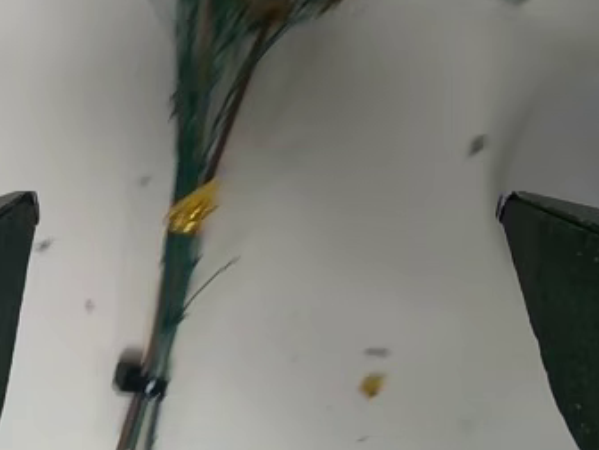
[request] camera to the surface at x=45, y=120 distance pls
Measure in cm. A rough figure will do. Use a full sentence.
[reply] From the look of it, the surface at x=45, y=120 is 20 cm from the camera.
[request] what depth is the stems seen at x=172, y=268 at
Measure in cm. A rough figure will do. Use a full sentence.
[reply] Along the camera's viewing axis, the stems seen at x=172, y=268 are 20 cm out.
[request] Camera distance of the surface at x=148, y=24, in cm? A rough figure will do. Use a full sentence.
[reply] From the look of it, the surface at x=148, y=24 is 21 cm from the camera.
